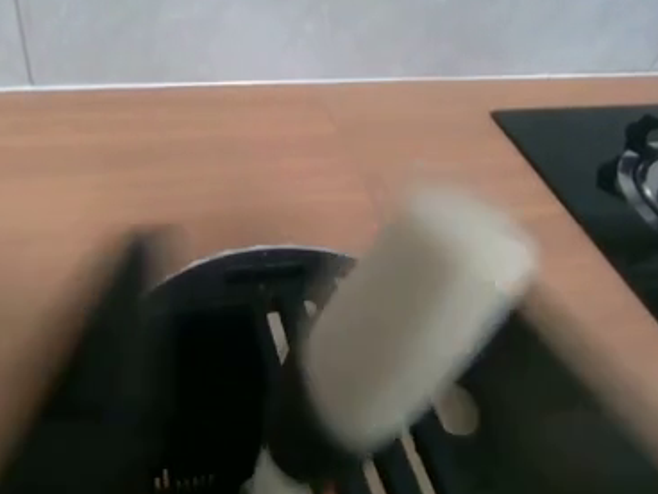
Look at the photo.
> What's the range from the camera to point (582, 56)?
A) 78.5 centimetres
B) 39.1 centimetres
A
> Given point (25, 371) and point (444, 8), return the one farther from the camera.
A) point (444, 8)
B) point (25, 371)
A
> What's the camera's distance to point (104, 29)?
A) 56.8 centimetres
B) 116.9 centimetres
A
> What's the distance from my viewpoint to point (360, 42)?
A) 33.0 centimetres
B) 23.0 centimetres
C) 67.8 centimetres
D) 47.3 centimetres
C
> what depth is point (18, 337) at
A) 38.2 centimetres
B) 58.4 centimetres
A
> Point (399, 115) — depth?
A) 24.1 centimetres
B) 70.0 centimetres
C) 41.1 centimetres
B
> Let me check the distance from point (360, 42) to point (582, 56).
A) 7.5 centimetres
B) 30.3 centimetres
C) 15.1 centimetres
B
